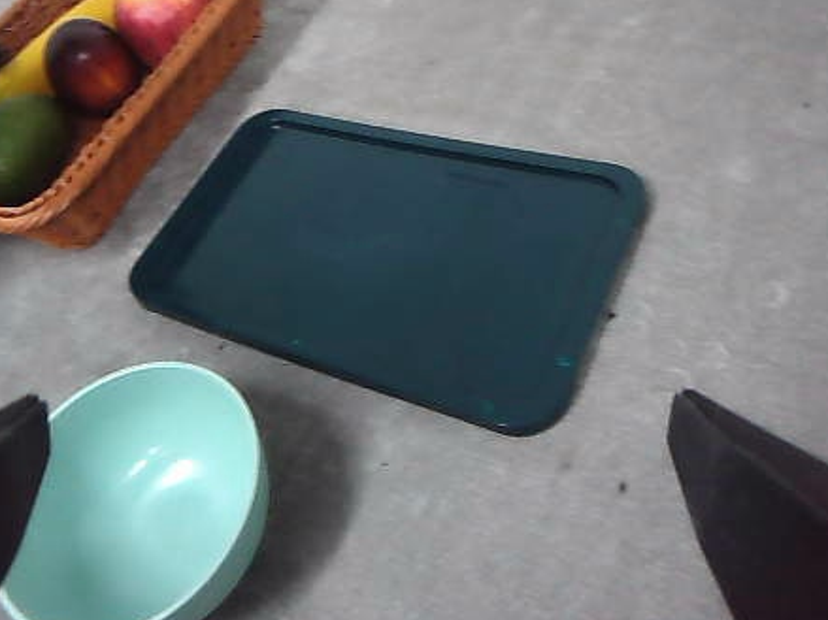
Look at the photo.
The dark green tray at (429, 270): nearer than 500 millimeters to the end effector's fingertips? Yes or no?
yes
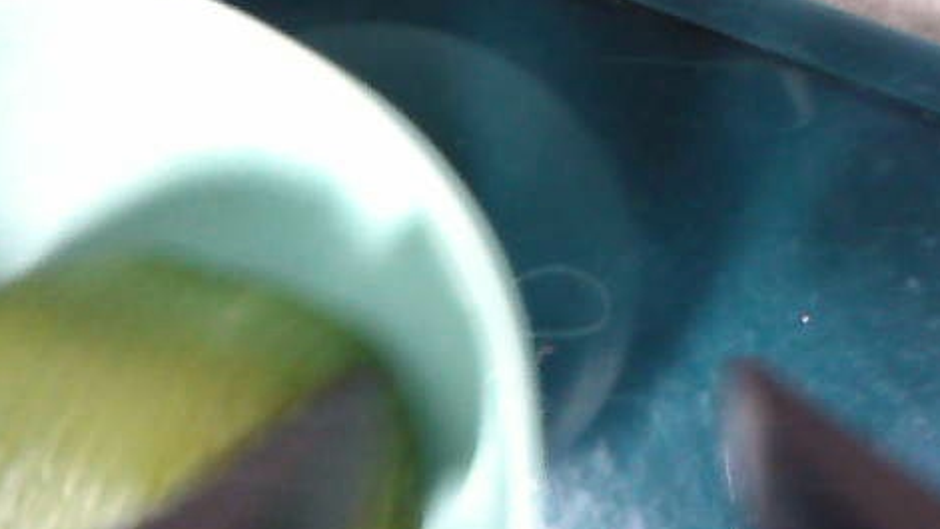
The dark tray at (717, 166): nearer than 70 millimeters to the end effector's fingertips? Yes or no?
yes
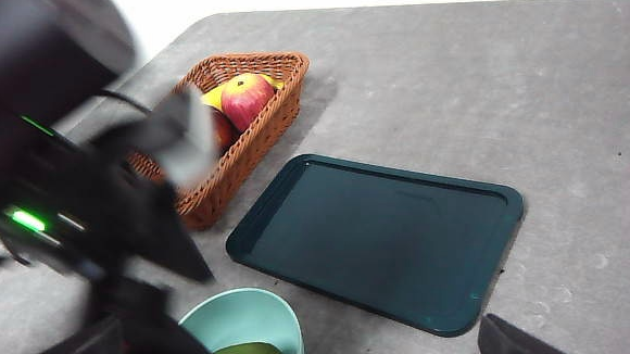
The dark green tray at (403, 244): nearer than 600 millimeters to the end effector's fingertips? Yes or no?
yes
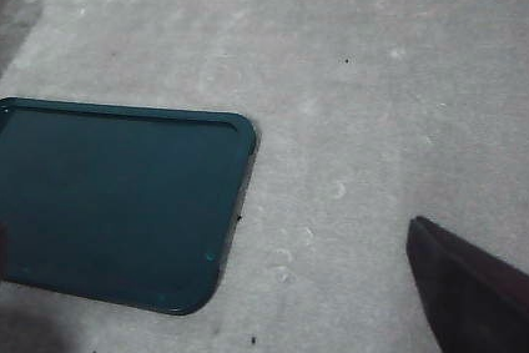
The dark green tray at (115, 197): nearer than 100 millimeters to the end effector's fingertips? Yes or no?
no
